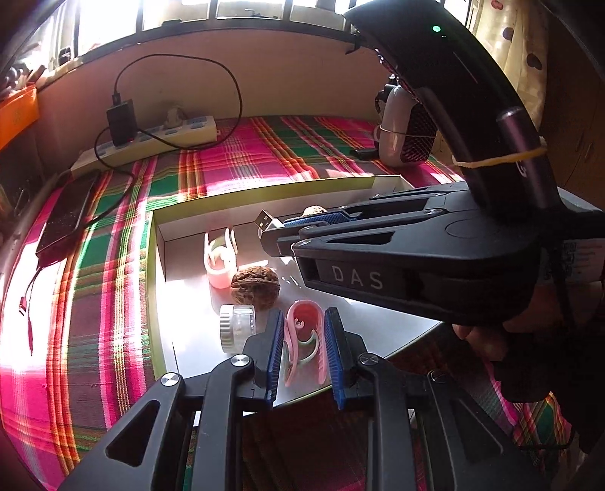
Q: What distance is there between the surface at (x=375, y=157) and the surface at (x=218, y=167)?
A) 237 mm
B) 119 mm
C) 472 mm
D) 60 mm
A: A
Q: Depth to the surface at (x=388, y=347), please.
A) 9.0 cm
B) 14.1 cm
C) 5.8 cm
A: B
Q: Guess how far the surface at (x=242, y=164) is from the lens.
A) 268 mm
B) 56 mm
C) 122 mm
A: A
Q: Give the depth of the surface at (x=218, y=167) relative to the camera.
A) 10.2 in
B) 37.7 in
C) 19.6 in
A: A
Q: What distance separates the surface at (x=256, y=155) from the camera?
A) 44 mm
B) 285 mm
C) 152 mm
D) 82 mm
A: B
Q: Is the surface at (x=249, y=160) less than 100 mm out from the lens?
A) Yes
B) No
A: B
